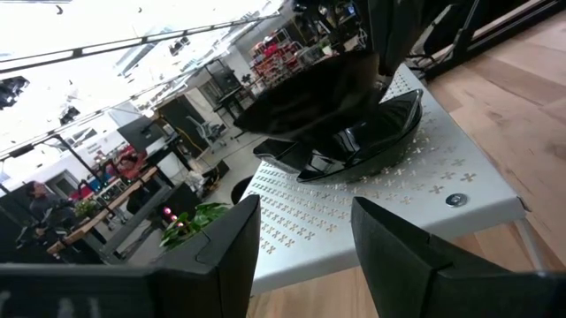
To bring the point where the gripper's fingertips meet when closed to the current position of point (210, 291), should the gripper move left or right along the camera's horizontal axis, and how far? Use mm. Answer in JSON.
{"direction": "left", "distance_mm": 24}

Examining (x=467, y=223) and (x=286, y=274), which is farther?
(x=286, y=274)

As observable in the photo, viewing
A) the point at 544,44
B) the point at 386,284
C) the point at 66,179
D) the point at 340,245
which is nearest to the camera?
the point at 386,284

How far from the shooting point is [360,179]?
249 mm

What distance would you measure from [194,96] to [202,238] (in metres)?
4.496

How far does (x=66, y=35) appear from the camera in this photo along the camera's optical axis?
2.990m

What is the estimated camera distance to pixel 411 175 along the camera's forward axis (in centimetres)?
20.7

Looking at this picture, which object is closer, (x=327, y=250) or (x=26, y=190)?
(x=327, y=250)

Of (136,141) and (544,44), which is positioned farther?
(136,141)

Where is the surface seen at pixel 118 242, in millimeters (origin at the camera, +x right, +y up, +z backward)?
(-1660, -804, -2821)

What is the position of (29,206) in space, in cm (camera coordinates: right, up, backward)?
(-263.1, -45.9, -291.3)

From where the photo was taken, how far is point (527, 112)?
366 mm

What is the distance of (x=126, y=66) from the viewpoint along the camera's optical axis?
3925mm

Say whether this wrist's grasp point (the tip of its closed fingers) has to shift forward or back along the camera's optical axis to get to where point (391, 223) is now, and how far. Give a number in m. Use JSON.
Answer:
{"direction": "back", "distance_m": 0.028}

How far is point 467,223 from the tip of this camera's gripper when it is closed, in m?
0.103

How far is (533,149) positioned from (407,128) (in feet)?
0.665

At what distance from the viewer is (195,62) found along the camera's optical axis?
165.59 inches

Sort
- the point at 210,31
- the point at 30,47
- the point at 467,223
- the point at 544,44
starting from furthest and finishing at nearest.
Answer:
the point at 210,31 > the point at 30,47 > the point at 544,44 > the point at 467,223

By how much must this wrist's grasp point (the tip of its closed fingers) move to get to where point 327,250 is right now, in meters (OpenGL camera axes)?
(0.020, -0.043, -0.092)

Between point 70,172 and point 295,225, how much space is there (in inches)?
156.47

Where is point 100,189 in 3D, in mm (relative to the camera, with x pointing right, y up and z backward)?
(-1996, -300, -3066)

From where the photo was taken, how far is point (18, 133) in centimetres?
343.8

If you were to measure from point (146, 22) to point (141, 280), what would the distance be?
444.4 cm

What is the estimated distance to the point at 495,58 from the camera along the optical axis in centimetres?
54.9

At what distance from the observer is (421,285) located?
63 millimetres

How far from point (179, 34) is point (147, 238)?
2.787 metres

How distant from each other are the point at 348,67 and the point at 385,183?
0.097 meters
